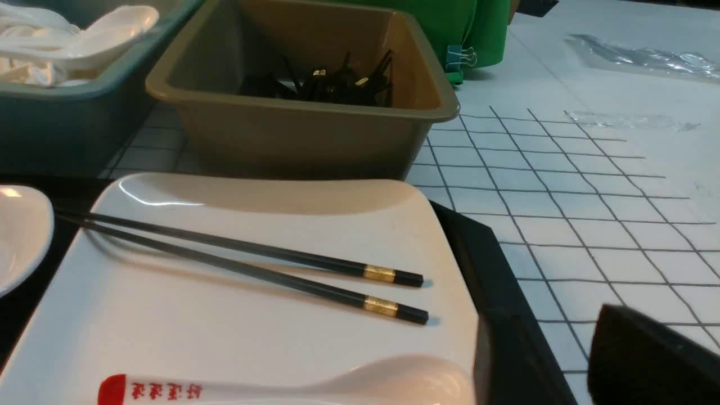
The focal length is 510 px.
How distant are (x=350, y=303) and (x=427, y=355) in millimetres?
57

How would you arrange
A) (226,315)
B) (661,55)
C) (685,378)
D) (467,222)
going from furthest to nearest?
(661,55) → (467,222) → (226,315) → (685,378)

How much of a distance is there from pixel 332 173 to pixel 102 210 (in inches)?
6.56

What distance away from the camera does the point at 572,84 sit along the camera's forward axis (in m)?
0.718

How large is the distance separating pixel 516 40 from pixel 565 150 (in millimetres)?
403

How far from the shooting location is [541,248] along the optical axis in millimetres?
399

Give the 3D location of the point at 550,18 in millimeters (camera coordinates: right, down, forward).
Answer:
(359, -384, 1018)

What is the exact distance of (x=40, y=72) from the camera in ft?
1.240

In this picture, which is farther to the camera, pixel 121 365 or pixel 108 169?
pixel 108 169

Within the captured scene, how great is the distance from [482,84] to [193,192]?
0.445 m

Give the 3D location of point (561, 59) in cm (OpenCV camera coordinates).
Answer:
(30.0, -23.9, 80.5)

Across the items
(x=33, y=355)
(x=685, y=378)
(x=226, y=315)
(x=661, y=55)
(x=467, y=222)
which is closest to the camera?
(x=685, y=378)

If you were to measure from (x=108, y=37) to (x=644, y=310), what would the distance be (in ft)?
1.516

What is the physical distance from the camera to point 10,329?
0.904 feet

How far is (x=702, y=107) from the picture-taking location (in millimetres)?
684

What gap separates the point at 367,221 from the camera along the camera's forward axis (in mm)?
385

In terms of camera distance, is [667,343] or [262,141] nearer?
[667,343]

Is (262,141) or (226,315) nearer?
(226,315)

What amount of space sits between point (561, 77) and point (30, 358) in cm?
70.8

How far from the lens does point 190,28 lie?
1.488 feet

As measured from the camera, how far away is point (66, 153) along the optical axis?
38.9cm

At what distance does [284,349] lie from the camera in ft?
0.941

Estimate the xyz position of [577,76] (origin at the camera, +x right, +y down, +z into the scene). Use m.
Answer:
(0.300, -0.196, 0.744)
